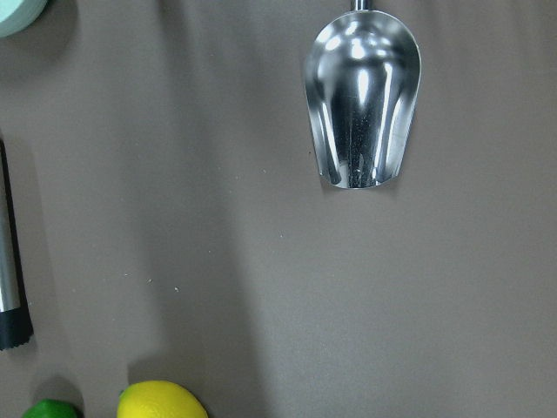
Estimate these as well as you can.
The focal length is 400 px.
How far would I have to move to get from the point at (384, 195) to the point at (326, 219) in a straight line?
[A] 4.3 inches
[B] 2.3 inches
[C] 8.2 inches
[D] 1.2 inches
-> [B] 2.3 inches
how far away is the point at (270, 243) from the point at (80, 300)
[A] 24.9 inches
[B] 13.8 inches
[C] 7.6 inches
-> [C] 7.6 inches
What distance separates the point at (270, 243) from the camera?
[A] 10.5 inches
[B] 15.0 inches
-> [B] 15.0 inches
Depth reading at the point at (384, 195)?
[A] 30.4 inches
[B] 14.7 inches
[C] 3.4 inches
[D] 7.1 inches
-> [B] 14.7 inches
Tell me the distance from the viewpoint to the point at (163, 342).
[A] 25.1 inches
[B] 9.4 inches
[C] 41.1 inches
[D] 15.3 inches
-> [D] 15.3 inches
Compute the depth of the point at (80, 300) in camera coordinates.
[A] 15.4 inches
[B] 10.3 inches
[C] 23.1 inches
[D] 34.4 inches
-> [A] 15.4 inches
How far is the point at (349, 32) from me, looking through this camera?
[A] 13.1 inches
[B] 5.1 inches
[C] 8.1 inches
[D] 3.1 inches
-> [A] 13.1 inches
